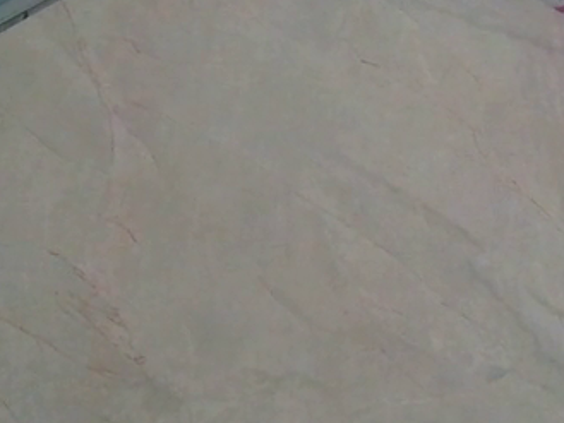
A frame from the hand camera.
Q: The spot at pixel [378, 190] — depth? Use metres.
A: 0.301 meters
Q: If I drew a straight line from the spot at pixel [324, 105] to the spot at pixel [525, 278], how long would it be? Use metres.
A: 0.122 meters
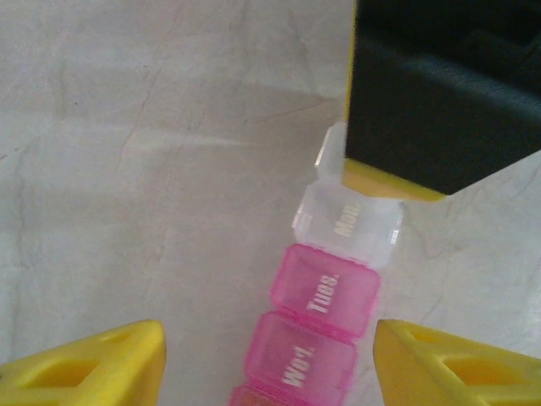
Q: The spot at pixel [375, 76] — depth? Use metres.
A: 0.086 meters
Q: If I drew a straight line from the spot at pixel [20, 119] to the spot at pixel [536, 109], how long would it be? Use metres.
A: 0.244 meters
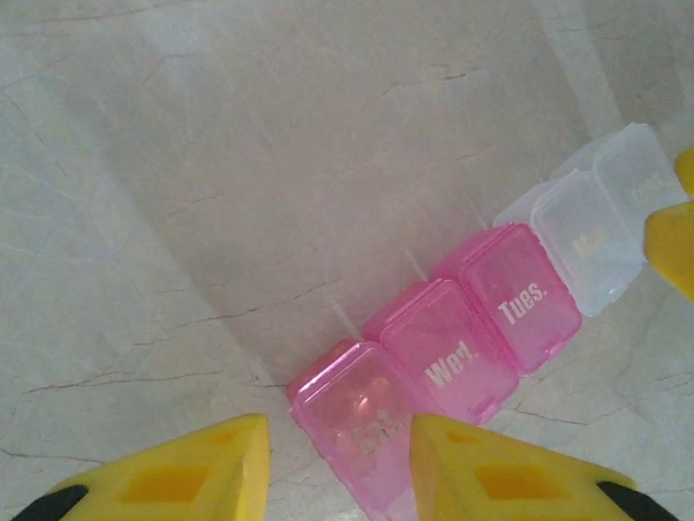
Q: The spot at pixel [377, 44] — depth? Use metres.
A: 0.147 meters
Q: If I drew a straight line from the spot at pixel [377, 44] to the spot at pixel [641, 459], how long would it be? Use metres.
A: 0.177 meters
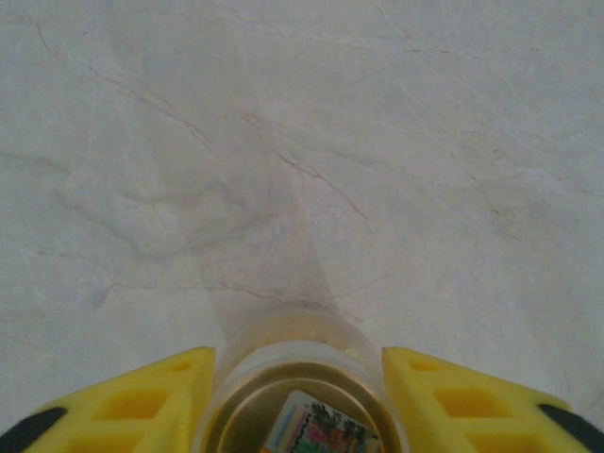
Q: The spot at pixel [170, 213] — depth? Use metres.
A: 0.169 meters
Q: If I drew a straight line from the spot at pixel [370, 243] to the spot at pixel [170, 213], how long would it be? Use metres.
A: 0.092 meters
